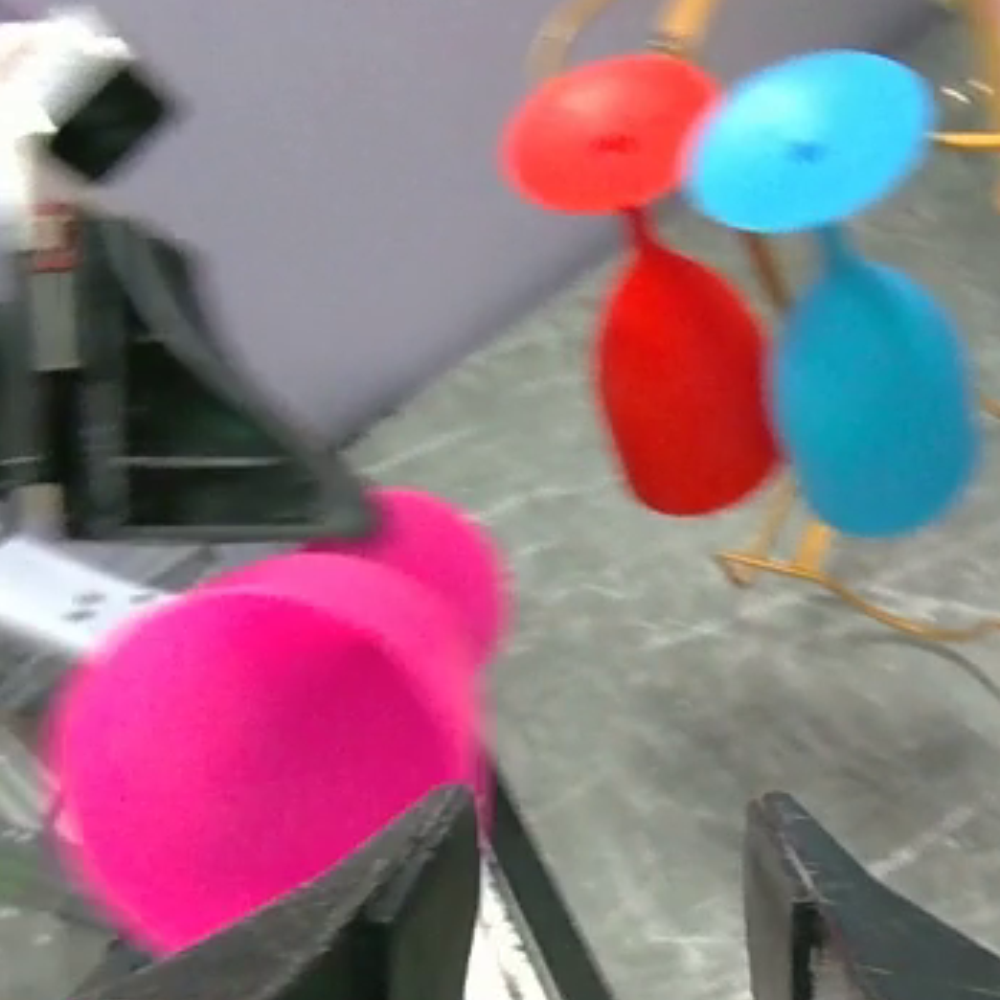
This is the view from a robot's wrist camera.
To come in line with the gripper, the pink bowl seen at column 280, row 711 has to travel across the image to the right.
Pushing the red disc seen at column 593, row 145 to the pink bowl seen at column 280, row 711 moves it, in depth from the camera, closer
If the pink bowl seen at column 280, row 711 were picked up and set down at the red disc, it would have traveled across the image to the right.
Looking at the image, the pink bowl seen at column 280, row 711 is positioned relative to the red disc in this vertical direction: down.
